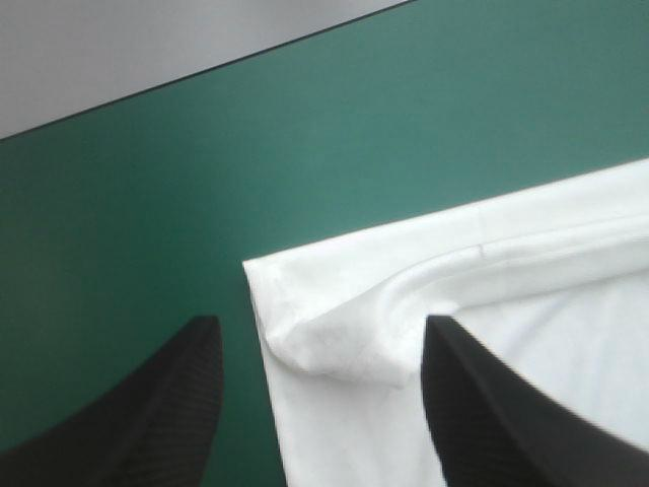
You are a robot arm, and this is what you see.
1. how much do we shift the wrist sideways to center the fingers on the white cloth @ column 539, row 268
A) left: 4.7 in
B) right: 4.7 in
B) right: 4.7 in
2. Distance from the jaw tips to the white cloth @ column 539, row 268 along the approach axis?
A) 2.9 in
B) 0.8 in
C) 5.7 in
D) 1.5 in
C) 5.7 in
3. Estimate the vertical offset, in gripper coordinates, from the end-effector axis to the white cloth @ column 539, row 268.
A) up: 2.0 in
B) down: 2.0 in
B) down: 2.0 in
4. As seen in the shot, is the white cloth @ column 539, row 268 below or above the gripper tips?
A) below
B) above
B) above
